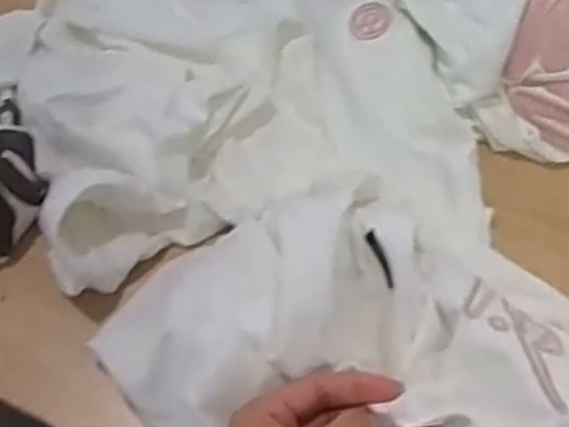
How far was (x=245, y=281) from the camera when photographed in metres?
0.55

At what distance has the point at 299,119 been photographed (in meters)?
0.65

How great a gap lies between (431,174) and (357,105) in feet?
0.27

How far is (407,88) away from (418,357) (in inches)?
8.85

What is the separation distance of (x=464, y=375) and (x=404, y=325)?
4.8 cm

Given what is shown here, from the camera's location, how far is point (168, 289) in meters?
0.56

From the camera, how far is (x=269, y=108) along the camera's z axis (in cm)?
65.2

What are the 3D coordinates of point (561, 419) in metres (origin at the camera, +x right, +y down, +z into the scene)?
(0.158, 0.116, 0.473)

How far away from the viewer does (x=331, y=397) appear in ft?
1.64

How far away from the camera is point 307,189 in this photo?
2.034ft

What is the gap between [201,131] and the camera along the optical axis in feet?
1.98

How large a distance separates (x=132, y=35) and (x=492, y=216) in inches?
13.14

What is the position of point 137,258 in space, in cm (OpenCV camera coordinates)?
(-11.2, 3.2, 60.0)

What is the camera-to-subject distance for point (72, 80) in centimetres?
64.5

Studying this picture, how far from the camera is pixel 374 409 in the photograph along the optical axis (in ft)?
1.63

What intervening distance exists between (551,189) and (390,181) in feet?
0.43

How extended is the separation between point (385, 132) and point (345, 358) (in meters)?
0.20

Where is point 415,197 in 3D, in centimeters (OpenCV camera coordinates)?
(10.1, -1.4, 61.4)
